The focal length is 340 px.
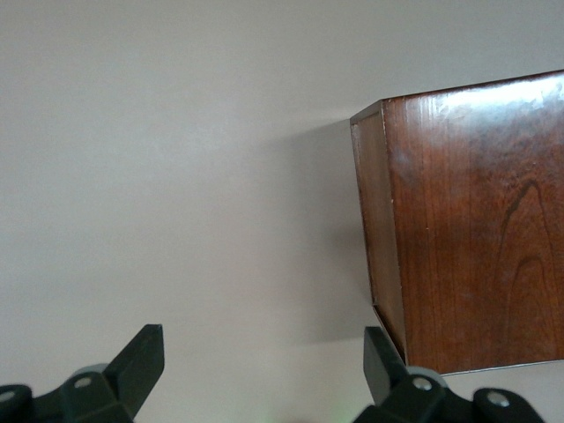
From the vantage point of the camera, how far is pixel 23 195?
0.613m

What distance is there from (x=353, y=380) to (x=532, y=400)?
0.349 meters

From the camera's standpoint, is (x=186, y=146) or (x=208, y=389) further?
(x=208, y=389)

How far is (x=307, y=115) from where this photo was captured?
0.579 m

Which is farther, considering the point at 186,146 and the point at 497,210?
the point at 186,146

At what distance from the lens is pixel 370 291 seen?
0.628m

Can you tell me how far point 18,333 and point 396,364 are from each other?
2.612ft

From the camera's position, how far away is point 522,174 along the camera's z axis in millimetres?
381

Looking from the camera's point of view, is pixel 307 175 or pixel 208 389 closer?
pixel 307 175

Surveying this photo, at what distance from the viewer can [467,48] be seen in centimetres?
55.5

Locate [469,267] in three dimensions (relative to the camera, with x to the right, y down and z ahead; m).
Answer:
(0.218, 0.062, 0.402)

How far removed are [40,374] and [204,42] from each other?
2.318ft

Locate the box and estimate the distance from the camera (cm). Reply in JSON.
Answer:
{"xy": [476, 220], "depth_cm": 39.1}

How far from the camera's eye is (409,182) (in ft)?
1.264

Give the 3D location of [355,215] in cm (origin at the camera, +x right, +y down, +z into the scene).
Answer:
(12.5, 0.0, 60.6)

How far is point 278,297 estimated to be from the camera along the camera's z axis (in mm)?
636

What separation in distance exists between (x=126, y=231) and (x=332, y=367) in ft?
1.530

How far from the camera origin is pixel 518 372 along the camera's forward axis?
2.131 feet
